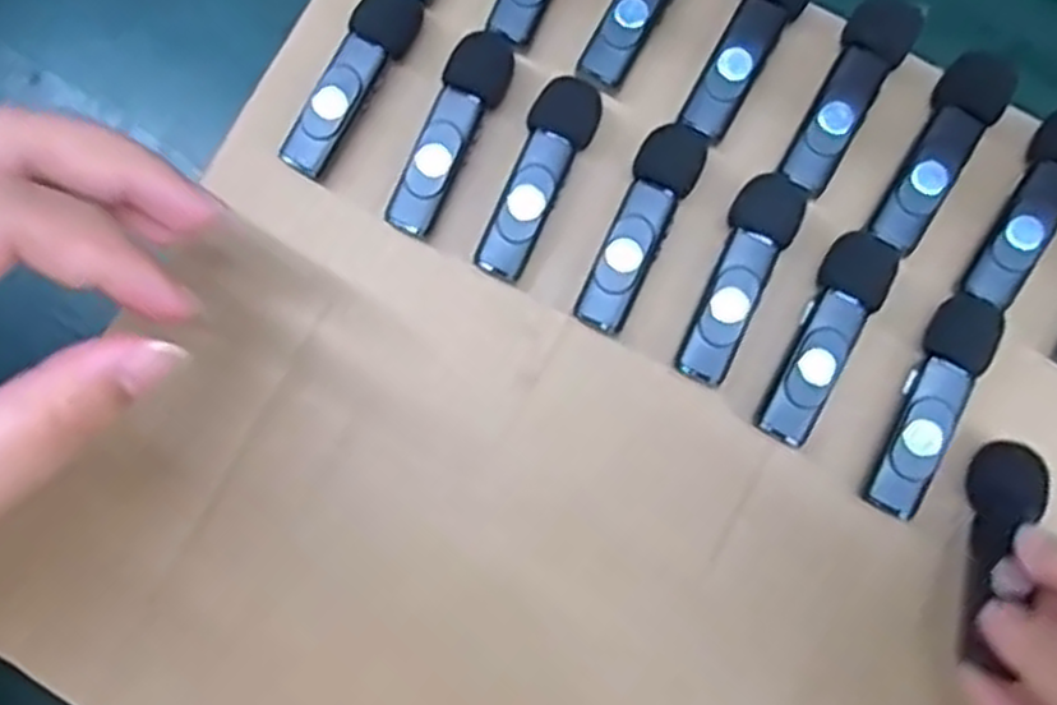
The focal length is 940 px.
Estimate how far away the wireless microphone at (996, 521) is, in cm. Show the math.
Edge pixels: (1008, 441), (999, 678)
Real size parallel to the image plane ≈ 6.3 cm
Size in pixels = sqrt((1008 - 999)^2 + (678 - 441)^2) = 237 px
Distance from the camera = focal length * real size / size in pixels = 940 * 6.3 / 237 = 25.0 cm
